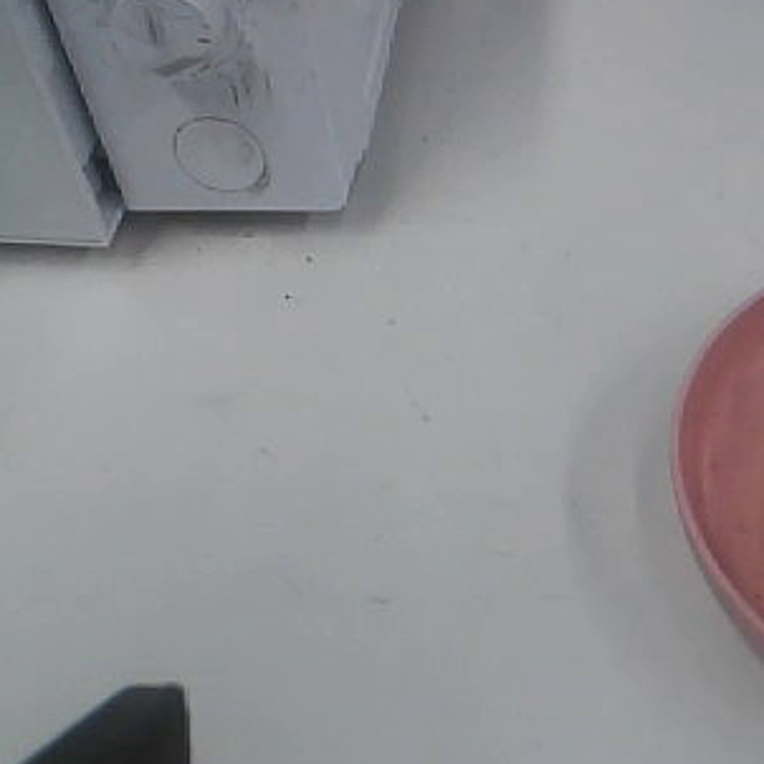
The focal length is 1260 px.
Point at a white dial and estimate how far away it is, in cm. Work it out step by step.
Location: (175, 26)
Edge pixels: (112, 20), (234, 20)
Size in the image = 234 - 112 = 122 px
Actual size ≈ 4.1 cm
Depth = focal length · actual size / size in the image = 1260 · 4.1 / 122 = 42.3 cm
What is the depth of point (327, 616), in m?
0.419
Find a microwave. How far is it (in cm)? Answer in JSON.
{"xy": [31, 64], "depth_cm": 47.3}
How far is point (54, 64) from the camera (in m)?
0.483
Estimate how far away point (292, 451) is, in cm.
46.6
